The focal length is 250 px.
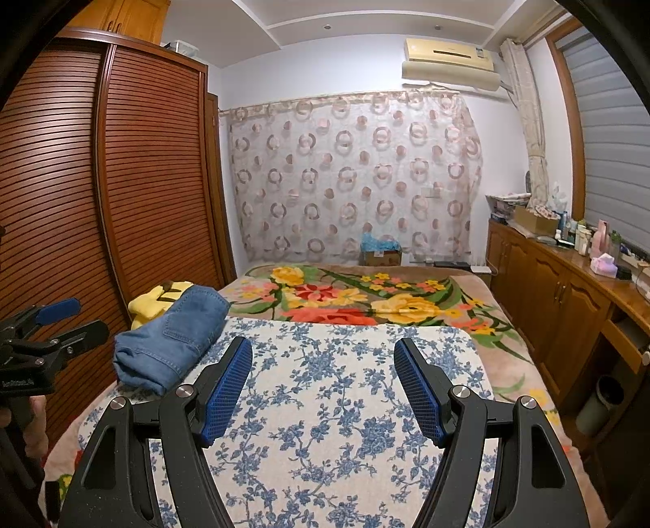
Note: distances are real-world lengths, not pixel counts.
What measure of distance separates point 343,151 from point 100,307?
192.5cm

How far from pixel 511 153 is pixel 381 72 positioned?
1.30 m

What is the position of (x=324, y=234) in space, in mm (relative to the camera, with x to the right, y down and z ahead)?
(30, -357, 2153)

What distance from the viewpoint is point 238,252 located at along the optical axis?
2.37m

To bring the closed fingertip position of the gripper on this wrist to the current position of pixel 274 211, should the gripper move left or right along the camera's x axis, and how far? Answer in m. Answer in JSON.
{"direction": "left", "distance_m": 0.403}

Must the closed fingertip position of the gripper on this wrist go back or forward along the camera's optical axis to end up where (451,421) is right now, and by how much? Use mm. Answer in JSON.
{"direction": "back", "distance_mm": 62}

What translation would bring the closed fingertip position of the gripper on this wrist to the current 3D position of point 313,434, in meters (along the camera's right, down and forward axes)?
(-0.013, 0.182, 0.185)

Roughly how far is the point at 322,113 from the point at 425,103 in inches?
33.92

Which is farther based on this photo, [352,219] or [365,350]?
[352,219]

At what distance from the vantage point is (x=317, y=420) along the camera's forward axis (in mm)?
340

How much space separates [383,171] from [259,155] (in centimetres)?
106.2

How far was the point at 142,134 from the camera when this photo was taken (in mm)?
757

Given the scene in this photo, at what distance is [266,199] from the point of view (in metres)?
2.16

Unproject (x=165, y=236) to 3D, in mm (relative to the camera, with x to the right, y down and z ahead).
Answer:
(-670, -179, 965)

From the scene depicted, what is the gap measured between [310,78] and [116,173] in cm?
180.3

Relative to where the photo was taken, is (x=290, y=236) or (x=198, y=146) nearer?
(x=198, y=146)

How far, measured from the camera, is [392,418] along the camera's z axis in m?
0.33

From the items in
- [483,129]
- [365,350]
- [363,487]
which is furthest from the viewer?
[483,129]

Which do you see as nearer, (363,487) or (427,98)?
(363,487)

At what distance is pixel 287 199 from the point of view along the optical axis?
212.2 cm

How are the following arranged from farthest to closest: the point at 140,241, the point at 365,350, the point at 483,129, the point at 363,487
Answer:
the point at 483,129 > the point at 140,241 > the point at 365,350 > the point at 363,487

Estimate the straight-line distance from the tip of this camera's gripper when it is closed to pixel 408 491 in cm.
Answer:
24.7

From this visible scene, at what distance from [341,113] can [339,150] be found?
336 mm

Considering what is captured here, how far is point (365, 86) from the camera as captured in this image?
1678 mm

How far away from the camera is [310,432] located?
12.53 inches

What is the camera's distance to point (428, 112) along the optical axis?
165.0cm

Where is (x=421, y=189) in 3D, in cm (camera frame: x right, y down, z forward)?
(80.3, -70.8, 187.8)
